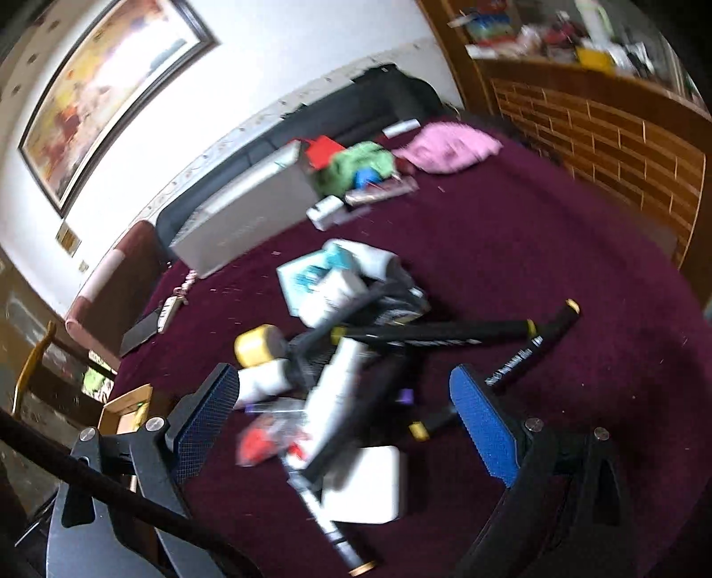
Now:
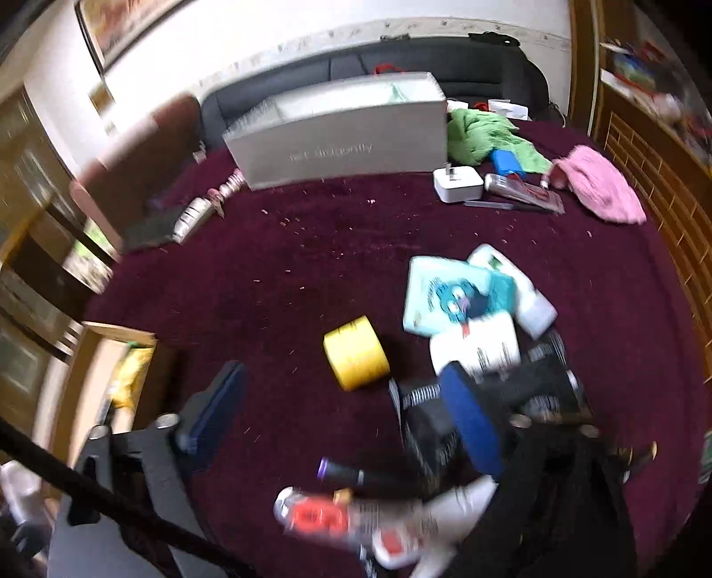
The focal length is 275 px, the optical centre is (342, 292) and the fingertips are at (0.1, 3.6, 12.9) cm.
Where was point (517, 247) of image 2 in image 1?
[373, 231]
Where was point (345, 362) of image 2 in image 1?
[248, 352]
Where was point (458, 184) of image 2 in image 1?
[324, 213]
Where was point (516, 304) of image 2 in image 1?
[357, 264]
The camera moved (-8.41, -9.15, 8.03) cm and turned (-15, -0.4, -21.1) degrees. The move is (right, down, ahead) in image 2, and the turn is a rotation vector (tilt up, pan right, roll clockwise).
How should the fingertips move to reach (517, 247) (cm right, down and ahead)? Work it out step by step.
Same point in image 1: (373, 231)
Lens distortion: too large to triangulate
Estimated depth ≈ 22.0 cm
Right of the camera ≈ 16.7 cm
Down from the camera ≈ -4.2 cm
Offset = (right, down, depth) − fingertips = (16.7, -4.2, 22.0) − (0.1, 3.6, 12.9) = (16.6, -7.8, 9.1) cm
Between the fingers? no
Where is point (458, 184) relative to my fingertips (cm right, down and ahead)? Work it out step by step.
Same point in image 1: (324, 213)
Lens distortion: too large to triangulate
Estimated depth ≈ 25.2 cm
Right of the camera ≈ 12.1 cm
Down from the camera ≈ -11.2 cm
Offset = (right, down, depth) − fingertips = (12.1, -11.2, 25.2) − (0.1, 3.6, 12.9) = (12.0, -14.8, 12.3) cm
Between the fingers? no
